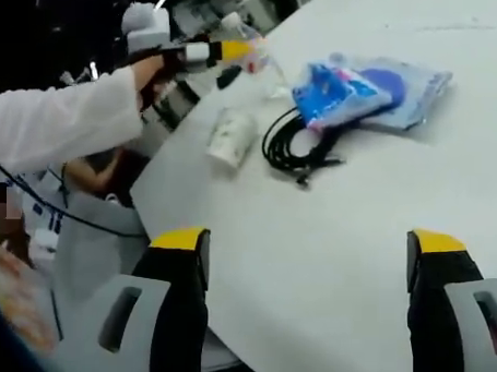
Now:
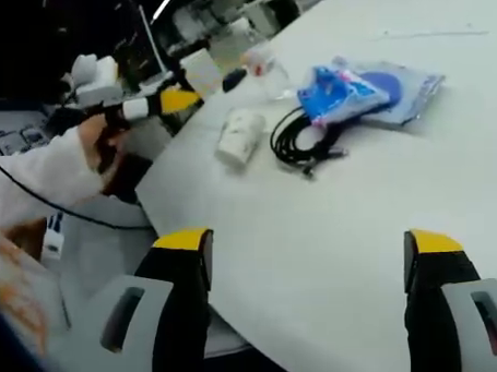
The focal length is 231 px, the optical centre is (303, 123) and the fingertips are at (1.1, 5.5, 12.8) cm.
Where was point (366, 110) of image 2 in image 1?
[366, 113]
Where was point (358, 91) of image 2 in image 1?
[358, 91]
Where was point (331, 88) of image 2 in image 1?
[328, 87]
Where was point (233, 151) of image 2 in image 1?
[223, 155]
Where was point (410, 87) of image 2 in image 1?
[414, 87]
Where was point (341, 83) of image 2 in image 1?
[339, 82]
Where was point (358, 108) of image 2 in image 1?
[358, 111]
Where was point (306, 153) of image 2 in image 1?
[301, 160]
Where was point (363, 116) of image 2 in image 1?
[363, 119]
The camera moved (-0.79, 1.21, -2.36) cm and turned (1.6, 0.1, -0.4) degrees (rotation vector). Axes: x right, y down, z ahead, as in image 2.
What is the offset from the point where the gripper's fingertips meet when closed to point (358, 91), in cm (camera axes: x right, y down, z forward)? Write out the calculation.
In image 1: (358, 91)
Lens distortion: small
Corrected for the turn = (358, 91) rotated by (-1.6, -0.1, 0.4) degrees = (358, 98)
Disparity in y = 98 − 91 = 7 px, too small to triangulate
Estimated depth ≈ 29.4 cm
Right of the camera ≈ 7.3 cm
Down from the camera ≈ -4.2 cm
Offset = (right, down, depth) − fingertips = (7.3, -4.2, 29.4) − (1.1, 5.5, 12.8) = (6.2, -9.7, 16.6) cm
Between the fingers? no
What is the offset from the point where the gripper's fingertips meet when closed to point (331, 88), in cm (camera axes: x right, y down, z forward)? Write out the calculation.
In image 1: (328, 87)
Lens distortion: small
Corrected for the turn = (328, 87) rotated by (-1.6, -0.1, 0.4) degrees = (328, 94)
Disparity in y = 94 − 88 = 6 px, too small to triangulate
Estimated depth ≈ 34.6 cm
Right of the camera = (x − centre x) × depth / focal length = (331 − 303) × 34.6 / 231 = 4.2 cm
Down from the camera = (y − centre y) × depth / focal length = (88 − 123) × 34.6 / 231 = -5.2 cm
Offset = (right, down, depth) − fingertips = (4.2, -5.2, 34.6) − (1.1, 5.5, 12.8) = (3.1, -10.7, 21.8) cm
Between the fingers? no
